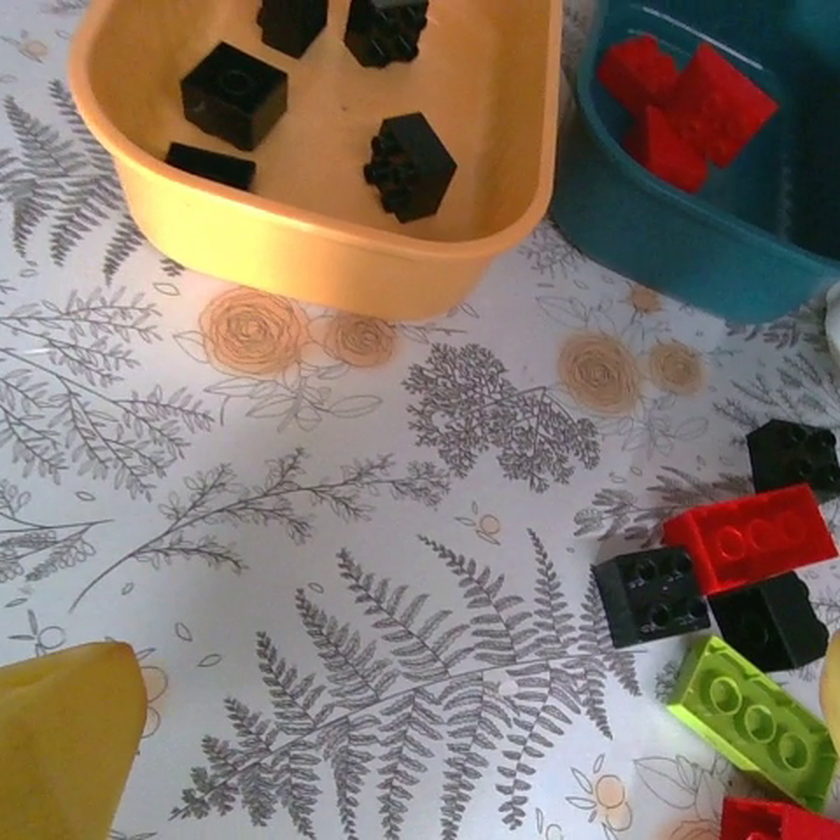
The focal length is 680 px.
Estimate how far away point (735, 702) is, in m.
0.245
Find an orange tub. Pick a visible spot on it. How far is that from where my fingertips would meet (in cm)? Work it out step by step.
Where the fingertips would meet: at (481, 670), depth ≈ 9.4 cm
Orange tub: at (312, 237), depth ≈ 21.6 cm
Ahead = object depth − fingertip depth = 21.6 − 9.4 = 12.2 cm
Right of the fingertips ≈ -5.1 cm
Down from the fingertips ≈ -9.3 cm
Distance = √(ahead² + right² + down²) = √(12.2² + (-5.1)² + (-9.3)²) = 16.2 cm
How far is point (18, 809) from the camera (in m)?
0.071
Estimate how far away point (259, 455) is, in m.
0.242
